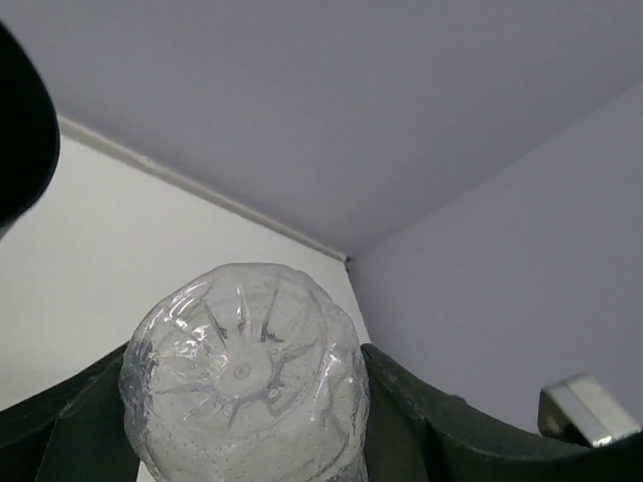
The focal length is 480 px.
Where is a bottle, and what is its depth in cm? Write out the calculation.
Pixel: (244, 382)
Endpoints: (127, 434), (365, 419)
Size in the image = √((365 - 127)² + (434 - 419)²) = 238 px
True size ≈ 5.9 cm
Distance = focal length · true size / size in the image = 480 · 5.9 / 238 = 11.9 cm
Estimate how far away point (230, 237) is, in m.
0.774
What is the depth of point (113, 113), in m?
0.630
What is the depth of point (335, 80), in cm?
66.3
